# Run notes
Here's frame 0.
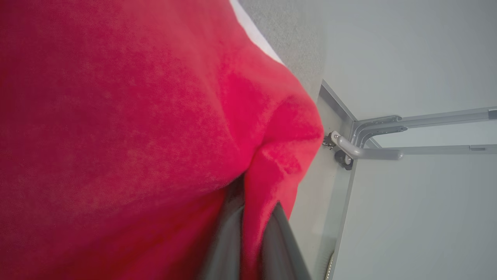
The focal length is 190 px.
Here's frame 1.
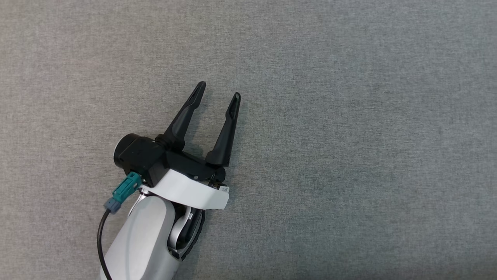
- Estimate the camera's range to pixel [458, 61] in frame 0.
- 39.1 centimetres
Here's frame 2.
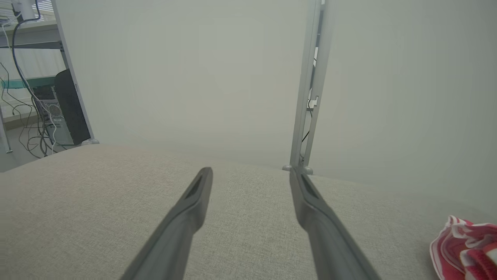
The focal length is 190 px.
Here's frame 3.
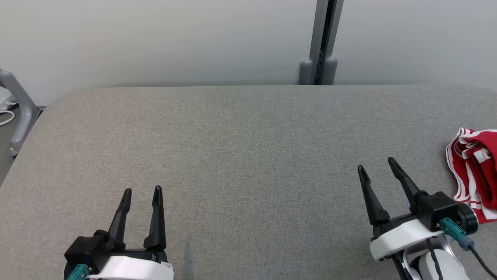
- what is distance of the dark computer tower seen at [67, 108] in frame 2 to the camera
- 119.1 centimetres
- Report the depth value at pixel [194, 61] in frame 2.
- 66.2 centimetres
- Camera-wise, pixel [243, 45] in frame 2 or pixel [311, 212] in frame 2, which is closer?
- pixel [311, 212] in frame 2
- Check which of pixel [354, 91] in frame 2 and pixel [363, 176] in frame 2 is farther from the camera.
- pixel [363, 176] in frame 2
